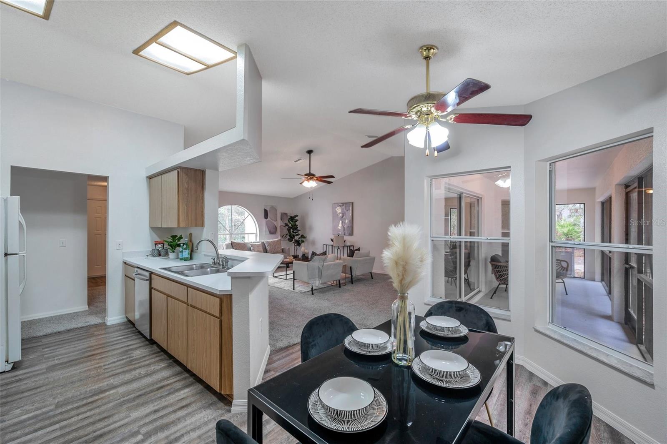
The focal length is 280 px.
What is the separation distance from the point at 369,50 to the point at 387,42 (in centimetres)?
15

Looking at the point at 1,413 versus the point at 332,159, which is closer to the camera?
the point at 1,413

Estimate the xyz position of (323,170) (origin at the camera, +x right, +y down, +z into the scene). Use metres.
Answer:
(-0.30, -1.52, 8.12)

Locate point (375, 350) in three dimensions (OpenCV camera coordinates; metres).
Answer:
(0.20, 0.62, 1.33)

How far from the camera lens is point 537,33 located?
1.62 m

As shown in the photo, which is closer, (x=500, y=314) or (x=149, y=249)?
(x=500, y=314)

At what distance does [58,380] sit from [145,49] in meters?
2.89

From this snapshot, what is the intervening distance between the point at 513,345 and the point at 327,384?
105 cm

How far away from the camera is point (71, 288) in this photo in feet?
12.9

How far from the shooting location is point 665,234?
5.42 feet

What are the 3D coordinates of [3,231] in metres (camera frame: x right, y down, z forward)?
(-2.91, 0.08, 2.44)

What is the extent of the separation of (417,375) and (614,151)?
2.31 meters

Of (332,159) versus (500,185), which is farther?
(332,159)

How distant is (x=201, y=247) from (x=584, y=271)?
414 centimetres

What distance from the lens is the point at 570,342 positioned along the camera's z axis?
221 cm

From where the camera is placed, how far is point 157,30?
209 centimetres

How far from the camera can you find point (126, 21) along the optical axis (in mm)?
2010

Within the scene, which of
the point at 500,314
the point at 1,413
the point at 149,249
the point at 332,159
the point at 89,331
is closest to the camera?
the point at 1,413

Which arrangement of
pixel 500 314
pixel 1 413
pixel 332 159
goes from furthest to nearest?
pixel 332 159
pixel 500 314
pixel 1 413

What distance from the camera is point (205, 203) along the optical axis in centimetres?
372

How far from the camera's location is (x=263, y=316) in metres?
2.53

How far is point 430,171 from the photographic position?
3186mm

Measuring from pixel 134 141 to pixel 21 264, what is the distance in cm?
192
